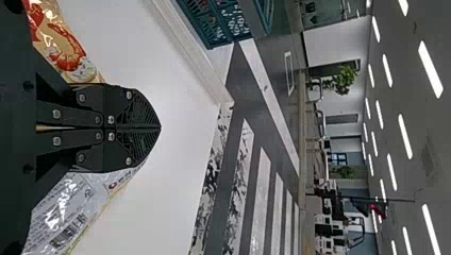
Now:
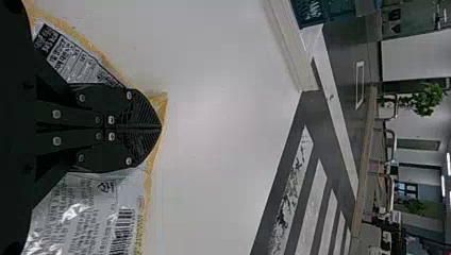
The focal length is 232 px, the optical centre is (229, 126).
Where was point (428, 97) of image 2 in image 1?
[344, 78]
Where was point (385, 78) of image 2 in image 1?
[311, 63]
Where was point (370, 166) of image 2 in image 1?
[307, 144]
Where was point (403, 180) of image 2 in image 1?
[335, 151]
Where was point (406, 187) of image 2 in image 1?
[338, 157]
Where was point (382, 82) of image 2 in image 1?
[308, 68]
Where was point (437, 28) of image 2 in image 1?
[344, 18]
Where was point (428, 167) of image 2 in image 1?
[351, 137]
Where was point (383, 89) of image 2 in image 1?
[310, 74]
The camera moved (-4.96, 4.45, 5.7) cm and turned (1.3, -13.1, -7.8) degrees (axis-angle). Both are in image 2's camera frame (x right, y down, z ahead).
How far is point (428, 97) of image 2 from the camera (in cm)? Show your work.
Match in image 1: (344, 78)
Lens distortion: small
Without the rotation = (344, 78) rotated by (-1.3, 13.1, 7.8) degrees = (426, 99)
Shift in x = 426 − 428 = -2 px, too small to triangulate
Depth by eye ≈ 657.3 cm
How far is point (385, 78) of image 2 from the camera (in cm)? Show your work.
Match in image 1: (311, 63)
Lens distortion: small
Without the rotation = (311, 63) rotated by (-1.3, 13.1, 7.8) degrees = (385, 78)
Shift in x = 385 − 385 = 0 px, too small to triangulate
Depth by eye ≈ 885.9 cm
